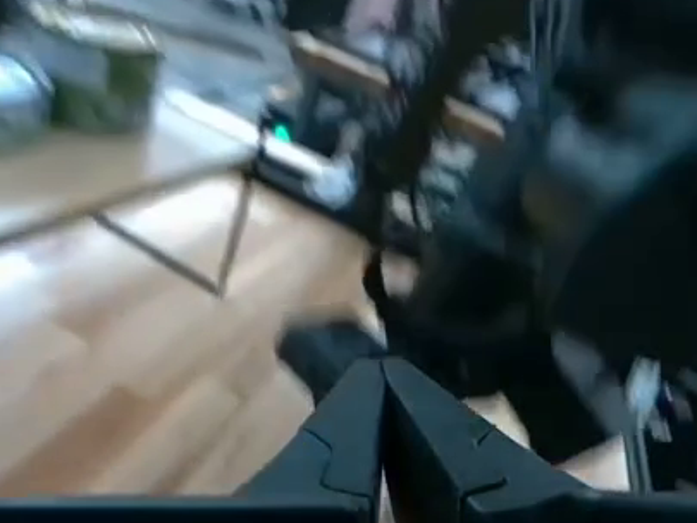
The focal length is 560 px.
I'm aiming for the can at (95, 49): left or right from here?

left

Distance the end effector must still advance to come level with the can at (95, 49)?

27.7 centimeters

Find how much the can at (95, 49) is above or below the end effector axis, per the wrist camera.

7.8 centimeters up

